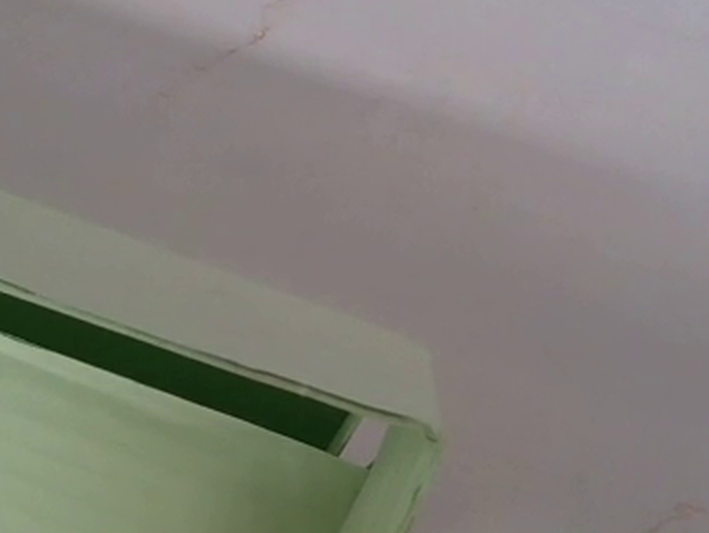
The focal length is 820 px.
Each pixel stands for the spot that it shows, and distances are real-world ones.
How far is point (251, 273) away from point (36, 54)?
85mm

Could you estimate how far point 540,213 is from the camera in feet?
0.711

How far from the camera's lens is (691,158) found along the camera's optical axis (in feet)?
0.738

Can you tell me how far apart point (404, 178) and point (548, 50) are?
0.056 m

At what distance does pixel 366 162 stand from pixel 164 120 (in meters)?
0.055

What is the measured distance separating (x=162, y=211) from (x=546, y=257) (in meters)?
0.100

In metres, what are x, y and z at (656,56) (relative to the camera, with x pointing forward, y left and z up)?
(0.233, -0.083, 0.057)

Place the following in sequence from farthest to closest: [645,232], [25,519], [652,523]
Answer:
[645,232], [652,523], [25,519]

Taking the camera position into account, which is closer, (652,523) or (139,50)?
(652,523)

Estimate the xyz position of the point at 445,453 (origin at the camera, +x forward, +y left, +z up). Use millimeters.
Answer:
(197, -22, -45)

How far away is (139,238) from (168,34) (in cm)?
5.9

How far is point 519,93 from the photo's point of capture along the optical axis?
226 mm

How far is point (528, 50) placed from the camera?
230mm

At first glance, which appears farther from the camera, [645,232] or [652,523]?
[645,232]

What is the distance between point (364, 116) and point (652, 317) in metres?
0.091

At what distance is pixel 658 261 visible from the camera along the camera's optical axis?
0.216 metres

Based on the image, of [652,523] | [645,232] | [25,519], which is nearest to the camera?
[25,519]

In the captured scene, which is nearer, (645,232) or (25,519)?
(25,519)

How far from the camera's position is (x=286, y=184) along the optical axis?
0.213 meters

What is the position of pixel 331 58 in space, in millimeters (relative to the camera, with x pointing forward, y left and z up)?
(225, 7, 56)

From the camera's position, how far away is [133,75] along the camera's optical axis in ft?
0.718

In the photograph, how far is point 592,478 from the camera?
0.198 metres

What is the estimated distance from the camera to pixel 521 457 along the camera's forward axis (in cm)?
19.8
